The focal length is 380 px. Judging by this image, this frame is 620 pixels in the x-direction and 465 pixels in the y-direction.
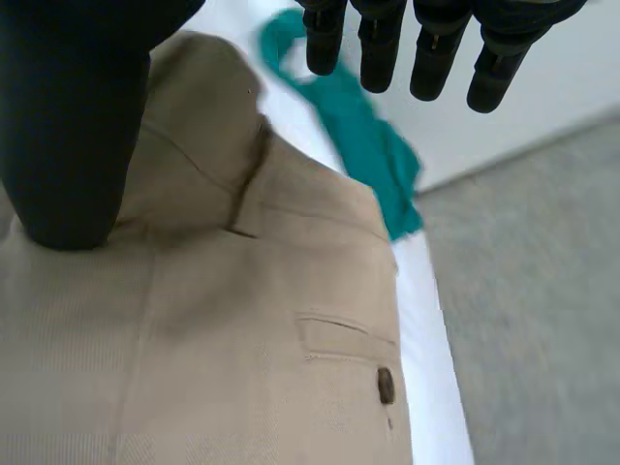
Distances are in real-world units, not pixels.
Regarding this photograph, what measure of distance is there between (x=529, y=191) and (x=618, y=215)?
156 millimetres

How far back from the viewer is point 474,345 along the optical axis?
2.143 ft

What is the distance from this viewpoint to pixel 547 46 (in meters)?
0.649

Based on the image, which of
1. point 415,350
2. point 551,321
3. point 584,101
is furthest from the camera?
point 584,101

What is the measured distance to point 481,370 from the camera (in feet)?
2.047

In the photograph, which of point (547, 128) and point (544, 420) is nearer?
point (544, 420)

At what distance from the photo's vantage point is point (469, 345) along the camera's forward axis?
658 millimetres

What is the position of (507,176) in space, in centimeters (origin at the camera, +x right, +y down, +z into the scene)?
(42.7, -11.2, 80.9)

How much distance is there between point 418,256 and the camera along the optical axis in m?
0.719

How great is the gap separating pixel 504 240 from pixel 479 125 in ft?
0.777

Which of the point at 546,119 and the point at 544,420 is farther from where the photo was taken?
the point at 546,119

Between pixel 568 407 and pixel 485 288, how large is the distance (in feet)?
0.731

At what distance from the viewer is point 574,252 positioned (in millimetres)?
643

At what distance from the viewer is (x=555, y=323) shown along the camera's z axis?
23.63 inches

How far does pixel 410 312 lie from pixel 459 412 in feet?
0.628

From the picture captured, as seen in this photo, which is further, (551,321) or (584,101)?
(584,101)

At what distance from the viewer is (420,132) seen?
78.2 centimetres

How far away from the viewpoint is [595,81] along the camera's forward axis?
2.275 feet

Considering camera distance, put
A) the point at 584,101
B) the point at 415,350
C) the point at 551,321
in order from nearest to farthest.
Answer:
the point at 415,350
the point at 551,321
the point at 584,101

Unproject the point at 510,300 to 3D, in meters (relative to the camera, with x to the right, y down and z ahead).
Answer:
(0.354, 0.124, 0.661)

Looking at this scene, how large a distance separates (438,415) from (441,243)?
1.319ft

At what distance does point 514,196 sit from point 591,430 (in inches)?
17.00

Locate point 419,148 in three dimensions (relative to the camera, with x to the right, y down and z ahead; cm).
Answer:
(24.1, -17.2, 81.1)
